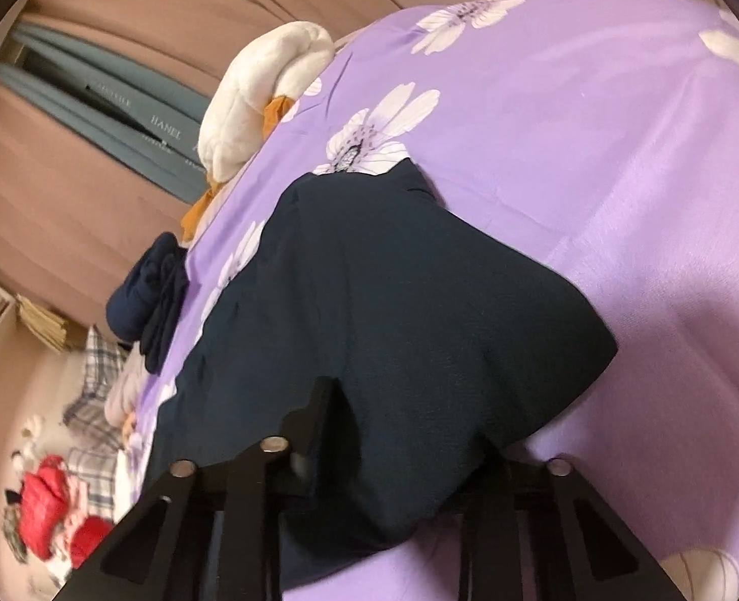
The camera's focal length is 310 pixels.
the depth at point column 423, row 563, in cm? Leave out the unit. 8.1
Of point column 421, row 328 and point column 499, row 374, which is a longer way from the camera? point column 421, row 328
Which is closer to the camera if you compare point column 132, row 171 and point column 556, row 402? point column 556, row 402
